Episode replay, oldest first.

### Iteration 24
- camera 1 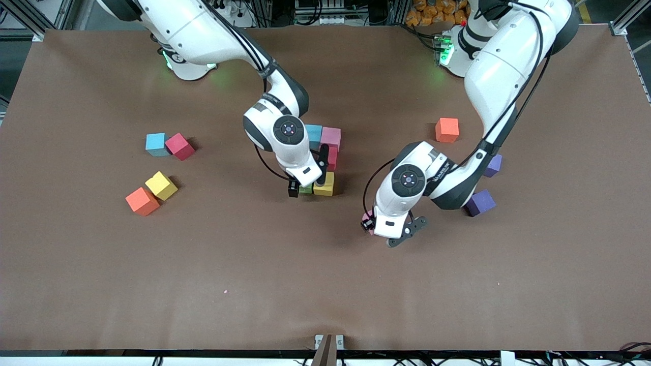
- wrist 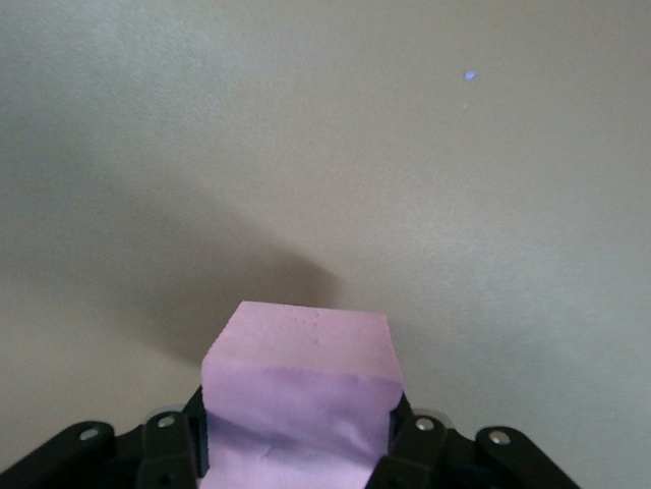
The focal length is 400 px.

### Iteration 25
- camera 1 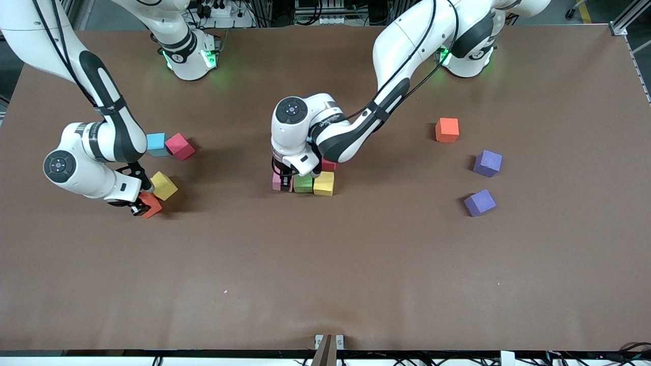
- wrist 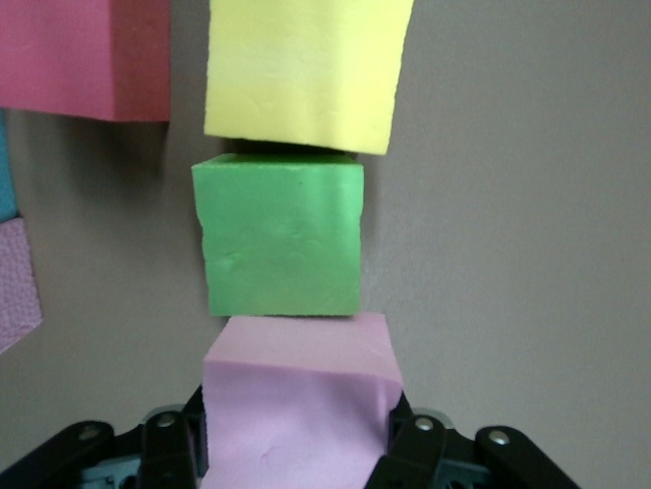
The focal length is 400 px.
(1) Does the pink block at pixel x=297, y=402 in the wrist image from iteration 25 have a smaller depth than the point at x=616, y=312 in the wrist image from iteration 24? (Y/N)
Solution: Y
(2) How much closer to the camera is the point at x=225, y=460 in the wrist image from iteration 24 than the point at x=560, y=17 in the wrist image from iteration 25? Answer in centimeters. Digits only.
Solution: 5.4
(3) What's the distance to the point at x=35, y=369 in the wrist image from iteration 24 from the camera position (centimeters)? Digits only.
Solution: 21.1
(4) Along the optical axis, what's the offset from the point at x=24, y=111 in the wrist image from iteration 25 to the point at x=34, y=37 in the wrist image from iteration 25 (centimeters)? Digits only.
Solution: -6.1
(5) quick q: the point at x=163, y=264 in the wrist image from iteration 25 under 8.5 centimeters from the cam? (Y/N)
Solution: N
